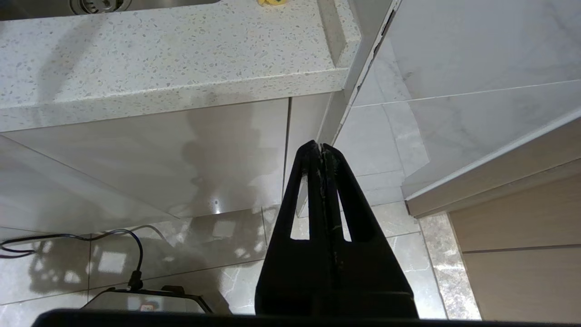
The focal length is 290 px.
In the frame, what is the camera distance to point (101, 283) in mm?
888

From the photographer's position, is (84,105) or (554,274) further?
(554,274)

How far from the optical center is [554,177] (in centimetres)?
54.5

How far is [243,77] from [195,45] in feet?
0.20

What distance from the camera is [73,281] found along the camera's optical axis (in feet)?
2.92

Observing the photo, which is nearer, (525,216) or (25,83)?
(25,83)

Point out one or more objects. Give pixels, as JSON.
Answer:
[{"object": "cable", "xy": [90, 238]}]

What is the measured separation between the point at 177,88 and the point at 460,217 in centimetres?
88.1

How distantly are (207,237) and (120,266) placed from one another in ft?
0.93

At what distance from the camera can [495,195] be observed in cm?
66.1

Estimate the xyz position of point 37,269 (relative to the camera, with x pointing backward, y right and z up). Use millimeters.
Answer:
(-898, -794, -323)

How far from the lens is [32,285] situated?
0.89 metres

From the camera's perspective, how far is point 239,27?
0.29 m

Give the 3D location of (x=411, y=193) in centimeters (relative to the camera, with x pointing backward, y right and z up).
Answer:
(-82.3, 33.6, -8.0)

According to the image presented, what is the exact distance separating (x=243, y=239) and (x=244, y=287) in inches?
5.60

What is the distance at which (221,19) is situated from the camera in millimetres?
297

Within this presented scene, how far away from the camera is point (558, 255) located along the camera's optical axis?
0.63 metres

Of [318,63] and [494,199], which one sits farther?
[494,199]
